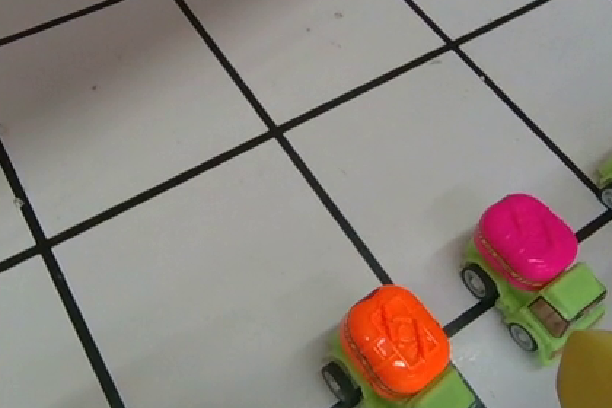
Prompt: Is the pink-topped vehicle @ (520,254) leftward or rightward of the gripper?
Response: right

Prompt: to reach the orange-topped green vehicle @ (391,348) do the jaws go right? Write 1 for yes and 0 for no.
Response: 1

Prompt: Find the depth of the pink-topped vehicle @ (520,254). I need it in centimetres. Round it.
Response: 18

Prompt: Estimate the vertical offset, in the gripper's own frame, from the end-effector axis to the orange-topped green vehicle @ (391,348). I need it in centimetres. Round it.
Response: down by 5

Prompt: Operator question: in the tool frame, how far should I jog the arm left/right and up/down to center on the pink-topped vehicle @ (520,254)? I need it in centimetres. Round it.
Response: right by 8, down by 4

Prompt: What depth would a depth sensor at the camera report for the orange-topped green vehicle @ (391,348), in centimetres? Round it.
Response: 16

